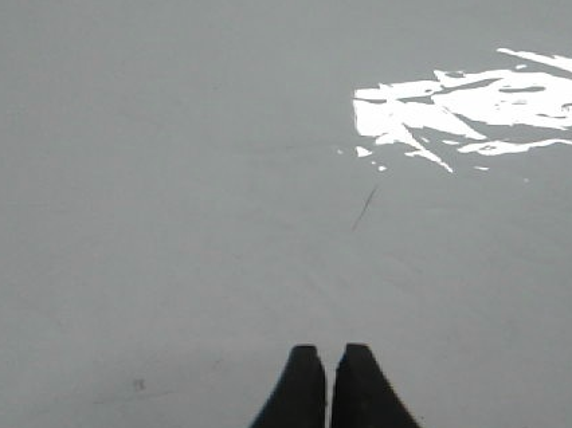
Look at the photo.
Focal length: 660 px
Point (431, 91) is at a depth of 23 cm.
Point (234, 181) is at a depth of 23 cm.
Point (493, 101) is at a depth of 22 cm.
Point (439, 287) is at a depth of 21 cm.
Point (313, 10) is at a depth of 24 cm.
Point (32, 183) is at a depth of 23 cm.
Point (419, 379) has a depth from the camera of 20 cm.
